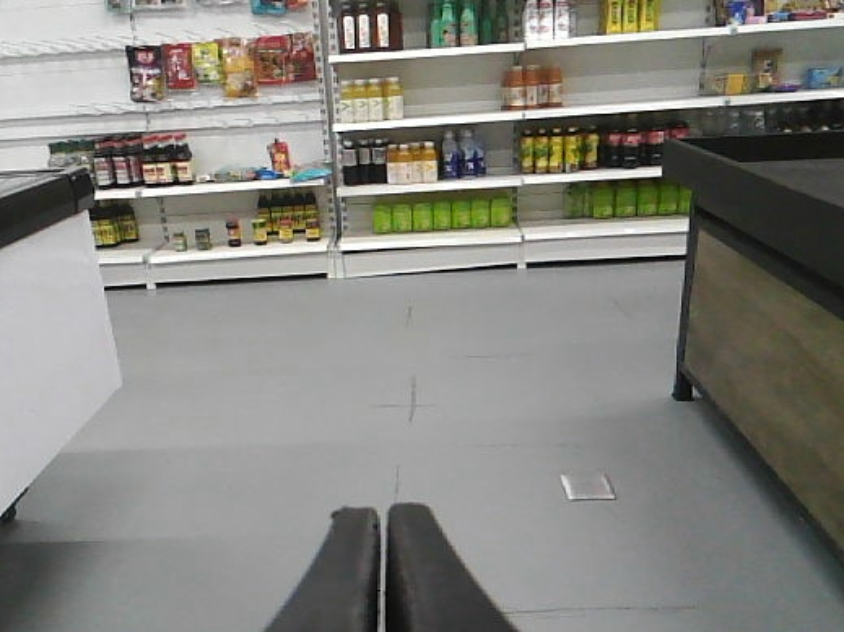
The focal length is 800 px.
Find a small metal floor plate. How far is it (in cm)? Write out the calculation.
Position in the image: (581, 486)
Opposite edges: (563, 486), (612, 486)
Apparent size = 612 - 563 = 49 px
Actual size ~ 11.7 cm
Depth = focal length * actual size / apparent size = 800 * 11.7 / 49 = 191.0 cm
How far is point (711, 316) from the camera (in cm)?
208.2
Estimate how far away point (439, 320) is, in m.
3.27
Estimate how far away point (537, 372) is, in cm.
267.7
